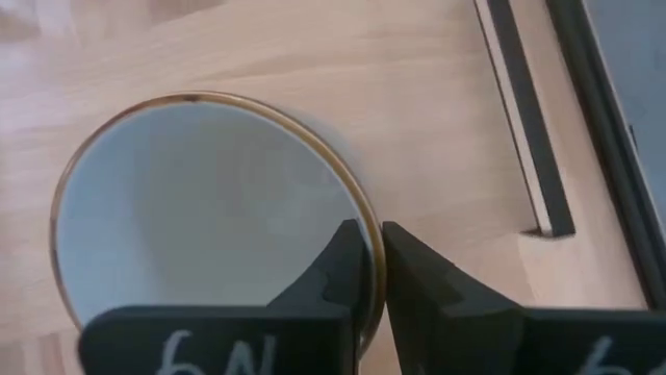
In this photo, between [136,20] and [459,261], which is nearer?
[136,20]

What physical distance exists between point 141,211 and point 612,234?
15.81 inches

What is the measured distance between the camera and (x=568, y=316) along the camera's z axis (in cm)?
3.5

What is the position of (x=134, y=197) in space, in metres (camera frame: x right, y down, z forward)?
(-0.071, 0.003, 0.121)

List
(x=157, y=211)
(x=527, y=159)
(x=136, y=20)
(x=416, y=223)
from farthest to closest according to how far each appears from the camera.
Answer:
1. (x=136, y=20)
2. (x=416, y=223)
3. (x=527, y=159)
4. (x=157, y=211)

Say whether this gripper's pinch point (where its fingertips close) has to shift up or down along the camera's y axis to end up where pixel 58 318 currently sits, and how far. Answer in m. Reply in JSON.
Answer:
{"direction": "down", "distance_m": 0.073}

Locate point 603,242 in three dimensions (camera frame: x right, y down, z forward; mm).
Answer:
(265, 53, 328)

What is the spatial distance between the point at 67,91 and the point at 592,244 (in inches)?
18.73

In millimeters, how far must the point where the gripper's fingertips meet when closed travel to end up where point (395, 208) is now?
108

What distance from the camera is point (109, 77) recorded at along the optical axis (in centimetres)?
24.4

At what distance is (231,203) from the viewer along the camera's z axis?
0.125 m

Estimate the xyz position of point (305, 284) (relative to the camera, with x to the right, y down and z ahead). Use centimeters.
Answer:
(-0.5, 1.9, 6.6)

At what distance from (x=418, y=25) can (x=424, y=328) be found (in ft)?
0.684

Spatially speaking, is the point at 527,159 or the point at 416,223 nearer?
the point at 527,159

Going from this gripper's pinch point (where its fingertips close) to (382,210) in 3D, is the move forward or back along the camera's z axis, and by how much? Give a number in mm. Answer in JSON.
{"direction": "forward", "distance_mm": 105}

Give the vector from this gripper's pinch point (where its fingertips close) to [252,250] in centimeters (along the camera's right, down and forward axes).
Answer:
(-4.1, 0.5, 1.8)

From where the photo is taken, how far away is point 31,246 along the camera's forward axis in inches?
9.41

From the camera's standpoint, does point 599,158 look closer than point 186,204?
No

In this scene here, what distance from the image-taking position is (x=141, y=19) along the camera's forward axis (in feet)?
0.804

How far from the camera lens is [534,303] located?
13.06 inches

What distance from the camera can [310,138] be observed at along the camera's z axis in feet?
0.326

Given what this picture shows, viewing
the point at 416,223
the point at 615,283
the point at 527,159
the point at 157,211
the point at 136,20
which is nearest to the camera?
the point at 157,211

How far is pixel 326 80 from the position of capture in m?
0.224

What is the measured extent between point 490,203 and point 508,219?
1.4cm

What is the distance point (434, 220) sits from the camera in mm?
210

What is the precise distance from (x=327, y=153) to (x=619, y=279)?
37.3 cm
